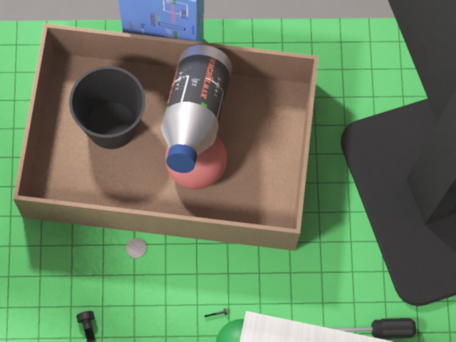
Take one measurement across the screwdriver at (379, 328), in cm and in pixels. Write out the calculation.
Physical size ≈ 8.3 cm
Edges: (337, 328), (415, 328)
Size in pixels = 415 − 337 = 78 px
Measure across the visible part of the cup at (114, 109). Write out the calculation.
Physical size ≈ 8.3 cm
Edges: (81, 76), (135, 131)
Size in pixels = √((135 − 81)² + (131 − 76)²) = 77 px
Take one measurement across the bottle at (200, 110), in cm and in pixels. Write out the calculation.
Physical size ≈ 5.7 cm
Edges: (167, 102), (221, 116)
Size in pixels = √((221 − 167)² + (116 − 102)²) = 56 px
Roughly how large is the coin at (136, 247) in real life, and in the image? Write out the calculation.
Physical size ≈ 2.2 cm
Edges: (126, 247), (146, 247)
Size in pixels = 146 − 126 = 20 px
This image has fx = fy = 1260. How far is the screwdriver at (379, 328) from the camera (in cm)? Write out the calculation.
Depth = focal length × physical size ÷ size in pixels = 1260 × 8.3 ÷ 78 = 134.1 cm
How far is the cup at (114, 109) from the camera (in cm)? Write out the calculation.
Depth = focal length × physical size ÷ size in pixels = 1260 × 8.3 ÷ 77 = 135.8 cm
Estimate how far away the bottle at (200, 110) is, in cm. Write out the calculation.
Depth = focal length × physical size ÷ size in pixels = 1260 × 5.7 ÷ 56 = 128.2 cm
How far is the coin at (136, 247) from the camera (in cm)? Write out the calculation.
Depth = focal length × physical size ÷ size in pixels = 1260 × 2.2 ÷ 20 = 138.6 cm
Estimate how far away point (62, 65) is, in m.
1.427
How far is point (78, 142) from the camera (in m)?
1.400
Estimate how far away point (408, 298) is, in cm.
134.9
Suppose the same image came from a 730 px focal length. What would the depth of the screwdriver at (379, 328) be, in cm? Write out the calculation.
Depth = focal length × physical size ÷ size in pixels = 730 × 8.3 ÷ 78 = 77.7 cm
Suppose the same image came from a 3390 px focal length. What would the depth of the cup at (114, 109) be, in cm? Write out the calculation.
Depth = focal length × physical size ÷ size in pixels = 3390 × 8.3 ÷ 77 = 365.4 cm
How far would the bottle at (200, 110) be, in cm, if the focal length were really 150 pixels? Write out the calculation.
Depth = focal length × physical size ÷ size in pixels = 150 × 5.7 ÷ 56 = 15.3 cm
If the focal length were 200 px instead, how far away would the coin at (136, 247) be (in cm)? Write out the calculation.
Depth = focal length × physical size ÷ size in pixels = 200 × 2.2 ÷ 20 = 22.0 cm
